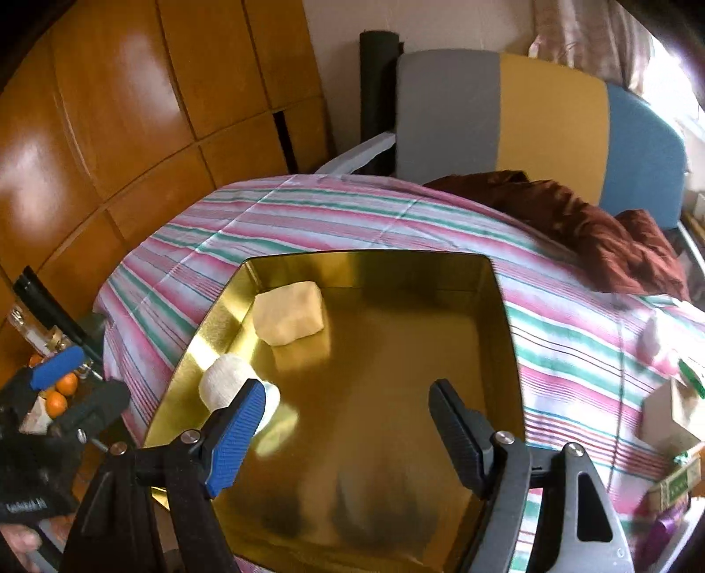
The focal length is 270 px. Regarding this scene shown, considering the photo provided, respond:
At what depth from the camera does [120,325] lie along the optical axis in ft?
1.18

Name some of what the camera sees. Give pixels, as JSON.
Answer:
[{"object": "brown cloth", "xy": [573, 221]}]

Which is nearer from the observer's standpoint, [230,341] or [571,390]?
[571,390]

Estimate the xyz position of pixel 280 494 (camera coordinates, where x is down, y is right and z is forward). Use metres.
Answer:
(0.148, -0.053, 0.177)

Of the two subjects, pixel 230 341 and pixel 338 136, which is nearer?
pixel 230 341

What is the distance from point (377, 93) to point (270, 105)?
0.44 m

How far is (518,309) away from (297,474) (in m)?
0.27

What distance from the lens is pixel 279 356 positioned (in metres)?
0.27

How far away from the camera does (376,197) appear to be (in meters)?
0.46

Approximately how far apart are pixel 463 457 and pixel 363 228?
0.36 meters

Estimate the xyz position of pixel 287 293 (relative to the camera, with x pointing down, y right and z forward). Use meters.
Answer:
(-0.017, -0.061, 0.278)

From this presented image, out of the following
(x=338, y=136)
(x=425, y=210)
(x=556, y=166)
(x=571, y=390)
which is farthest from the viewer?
(x=338, y=136)

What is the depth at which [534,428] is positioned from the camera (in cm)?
17.1

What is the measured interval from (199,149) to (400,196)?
0.75 metres

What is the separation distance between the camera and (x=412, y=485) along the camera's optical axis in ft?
0.55

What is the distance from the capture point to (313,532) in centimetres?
15.3

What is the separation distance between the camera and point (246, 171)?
924 mm

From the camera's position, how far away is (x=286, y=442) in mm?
207
